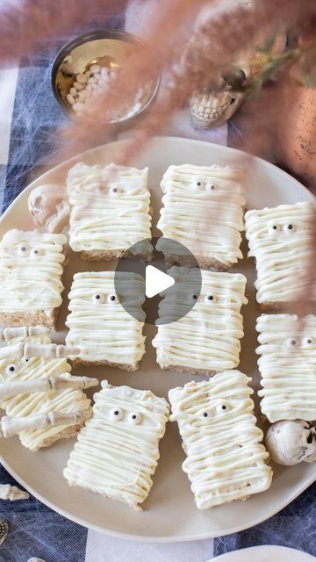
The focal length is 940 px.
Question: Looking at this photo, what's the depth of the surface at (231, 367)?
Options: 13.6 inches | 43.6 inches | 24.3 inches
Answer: 24.3 inches

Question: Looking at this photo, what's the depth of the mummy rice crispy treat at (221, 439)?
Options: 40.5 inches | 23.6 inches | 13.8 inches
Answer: 23.6 inches

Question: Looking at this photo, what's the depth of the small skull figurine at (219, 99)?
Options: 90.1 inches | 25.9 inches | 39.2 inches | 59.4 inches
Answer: 25.9 inches

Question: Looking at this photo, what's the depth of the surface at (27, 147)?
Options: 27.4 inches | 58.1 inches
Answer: 27.4 inches

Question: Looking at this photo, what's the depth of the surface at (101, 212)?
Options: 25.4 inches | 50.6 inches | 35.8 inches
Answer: 25.4 inches

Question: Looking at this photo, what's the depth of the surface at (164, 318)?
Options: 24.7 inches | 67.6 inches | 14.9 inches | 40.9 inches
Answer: 24.7 inches

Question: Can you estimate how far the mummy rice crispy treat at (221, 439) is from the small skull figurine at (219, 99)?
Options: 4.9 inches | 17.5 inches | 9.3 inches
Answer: 9.3 inches

